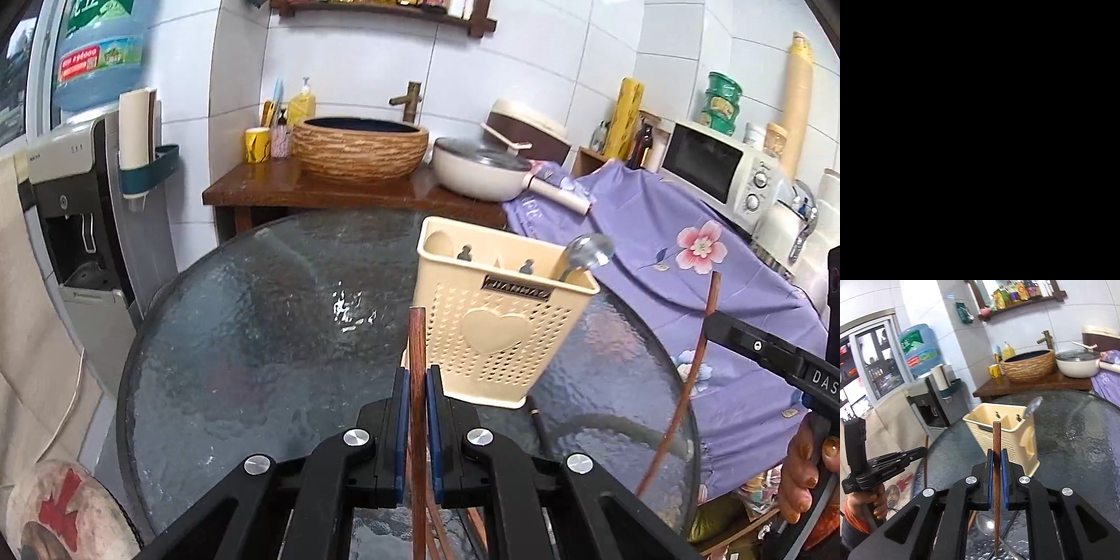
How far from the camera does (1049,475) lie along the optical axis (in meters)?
0.269

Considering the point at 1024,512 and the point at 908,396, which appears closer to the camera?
the point at 1024,512

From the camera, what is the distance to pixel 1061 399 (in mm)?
506

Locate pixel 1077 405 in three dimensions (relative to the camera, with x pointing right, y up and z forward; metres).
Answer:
(0.362, 0.052, 0.427)

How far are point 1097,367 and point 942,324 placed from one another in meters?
1.048

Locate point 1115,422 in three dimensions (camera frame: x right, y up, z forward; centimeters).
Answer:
(41.4, -1.0, 27.5)

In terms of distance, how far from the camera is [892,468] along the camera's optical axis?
160mm

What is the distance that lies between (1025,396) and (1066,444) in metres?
0.380

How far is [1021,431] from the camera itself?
0.727 feet

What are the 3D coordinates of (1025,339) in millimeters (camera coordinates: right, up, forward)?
(360, 670, 972)

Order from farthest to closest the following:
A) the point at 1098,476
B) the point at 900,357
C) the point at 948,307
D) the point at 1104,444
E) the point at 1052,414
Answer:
the point at 900,357 > the point at 948,307 > the point at 1052,414 > the point at 1104,444 > the point at 1098,476

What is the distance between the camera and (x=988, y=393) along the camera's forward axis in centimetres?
93.5

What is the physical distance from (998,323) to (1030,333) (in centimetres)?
30.2

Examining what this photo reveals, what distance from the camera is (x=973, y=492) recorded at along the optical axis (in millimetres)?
70

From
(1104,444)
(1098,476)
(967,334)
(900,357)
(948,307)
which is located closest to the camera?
(1098,476)

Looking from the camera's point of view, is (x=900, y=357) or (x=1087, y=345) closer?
(x=1087, y=345)

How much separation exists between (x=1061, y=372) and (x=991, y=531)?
0.890m

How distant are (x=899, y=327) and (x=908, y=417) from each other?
33.08 inches

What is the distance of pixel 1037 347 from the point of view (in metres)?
0.958

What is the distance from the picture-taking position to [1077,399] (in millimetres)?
464

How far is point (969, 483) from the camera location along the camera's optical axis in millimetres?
73

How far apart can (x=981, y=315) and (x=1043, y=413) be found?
1.015 meters

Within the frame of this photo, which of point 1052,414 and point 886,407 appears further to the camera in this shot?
point 886,407
